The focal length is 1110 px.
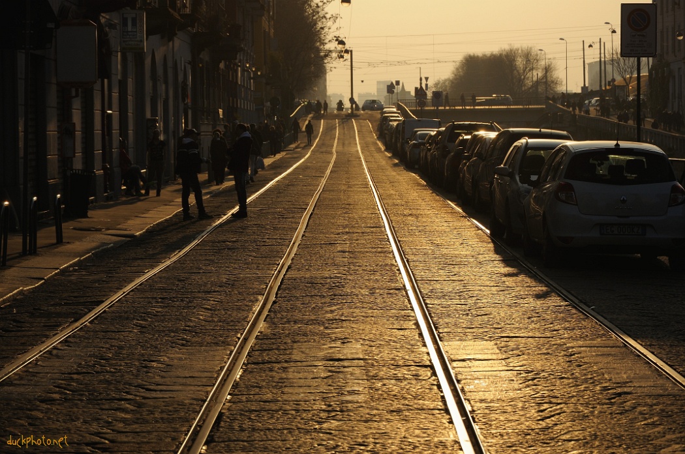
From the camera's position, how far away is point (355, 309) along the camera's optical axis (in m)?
10.3

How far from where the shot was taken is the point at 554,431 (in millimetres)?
6062

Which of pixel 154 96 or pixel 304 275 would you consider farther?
pixel 154 96

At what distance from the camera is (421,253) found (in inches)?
596

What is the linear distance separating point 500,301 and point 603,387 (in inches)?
146

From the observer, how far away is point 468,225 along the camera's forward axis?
64.7ft

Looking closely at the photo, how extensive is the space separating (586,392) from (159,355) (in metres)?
3.17

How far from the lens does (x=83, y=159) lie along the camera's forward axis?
24.7 meters

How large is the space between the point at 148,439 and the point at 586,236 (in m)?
8.22

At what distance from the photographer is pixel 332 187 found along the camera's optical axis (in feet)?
105

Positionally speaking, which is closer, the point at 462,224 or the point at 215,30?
the point at 462,224

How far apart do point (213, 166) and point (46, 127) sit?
41.9ft

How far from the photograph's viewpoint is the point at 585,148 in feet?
45.0

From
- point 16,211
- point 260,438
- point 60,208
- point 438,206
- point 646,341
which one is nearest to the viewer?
point 260,438

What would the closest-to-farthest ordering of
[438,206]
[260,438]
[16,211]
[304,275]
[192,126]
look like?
[260,438] → [304,275] → [16,211] → [438,206] → [192,126]

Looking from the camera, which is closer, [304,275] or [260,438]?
[260,438]

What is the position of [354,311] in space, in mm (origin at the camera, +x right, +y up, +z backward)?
(111, -777, -10188)

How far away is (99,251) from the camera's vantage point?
617 inches

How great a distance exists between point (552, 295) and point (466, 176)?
13.2 meters

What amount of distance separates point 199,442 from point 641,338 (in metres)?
4.35

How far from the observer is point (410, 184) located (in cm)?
3416

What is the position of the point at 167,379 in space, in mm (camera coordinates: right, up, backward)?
(-1174, -1024, -7453)

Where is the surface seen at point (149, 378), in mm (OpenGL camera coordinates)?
(-1301, -1022, -7477)
